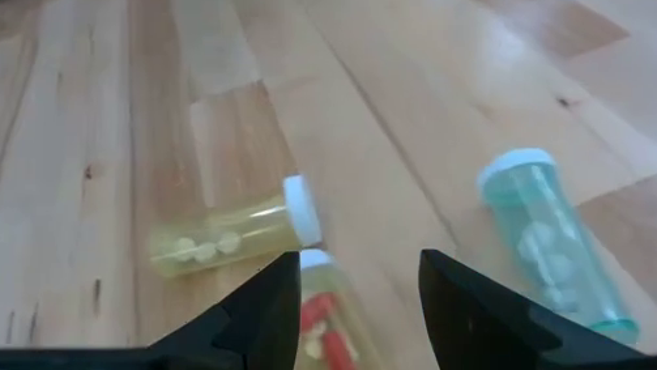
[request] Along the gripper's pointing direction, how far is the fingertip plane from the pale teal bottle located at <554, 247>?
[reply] 0.8 in
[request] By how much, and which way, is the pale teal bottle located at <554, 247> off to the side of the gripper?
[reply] 2.4 in to the right
